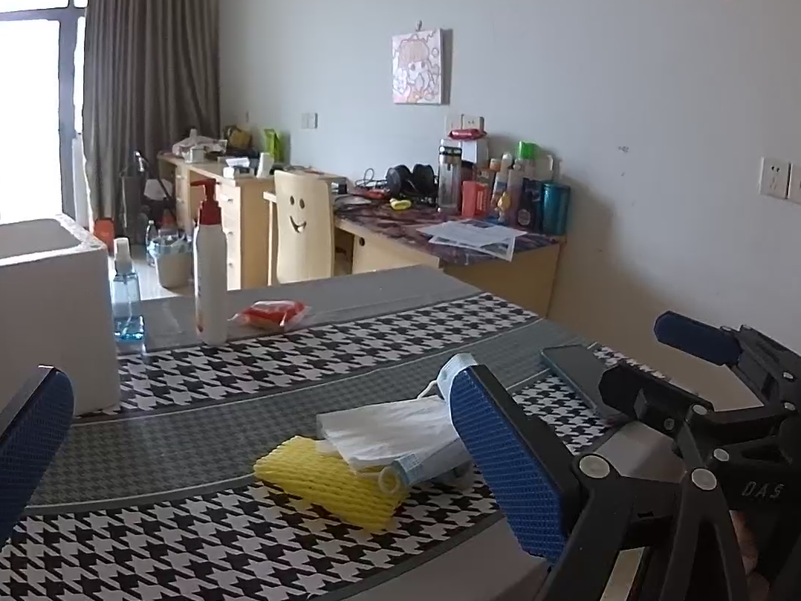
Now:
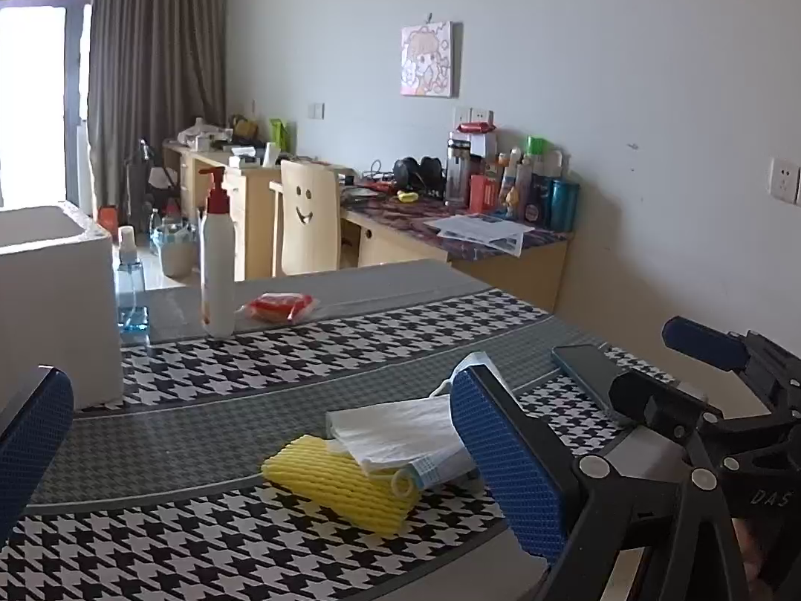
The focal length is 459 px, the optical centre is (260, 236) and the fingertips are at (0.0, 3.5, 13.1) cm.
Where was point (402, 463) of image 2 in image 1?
[388, 460]
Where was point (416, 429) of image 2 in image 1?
[403, 429]
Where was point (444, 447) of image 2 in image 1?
[429, 446]
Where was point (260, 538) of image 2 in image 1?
[253, 534]
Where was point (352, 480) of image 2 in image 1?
[341, 479]
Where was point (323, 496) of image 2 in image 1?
[313, 494]
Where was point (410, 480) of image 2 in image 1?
[397, 477]
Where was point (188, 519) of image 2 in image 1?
[183, 517]
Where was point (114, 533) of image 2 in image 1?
[113, 531]
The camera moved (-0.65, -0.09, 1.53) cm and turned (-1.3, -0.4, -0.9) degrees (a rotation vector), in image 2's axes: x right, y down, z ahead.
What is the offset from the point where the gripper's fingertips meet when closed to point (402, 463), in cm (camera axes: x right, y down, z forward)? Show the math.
Same point in image 1: (388, 460)
Lens distortion: too large to triangulate
Depth ≈ 26.6 cm
Right of the camera ≈ 9.3 cm
Down from the camera ≈ 15.0 cm
Offset = (right, down, depth) - fingertips = (9.3, 15.0, 26.6) - (0.0, 3.5, 13.1) = (9.3, 11.5, 13.5) cm
Between the fingers? no
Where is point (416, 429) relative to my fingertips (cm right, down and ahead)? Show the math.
Same point in image 1: (403, 429)
Lens distortion: too large to triangulate
Depth ≈ 31.5 cm
Right of the camera ≈ 11.9 cm
Down from the camera ≈ 14.8 cm
Offset = (right, down, depth) - fingertips = (11.9, 14.8, 31.5) - (0.0, 3.5, 13.1) = (11.9, 11.3, 18.4) cm
Between the fingers? no
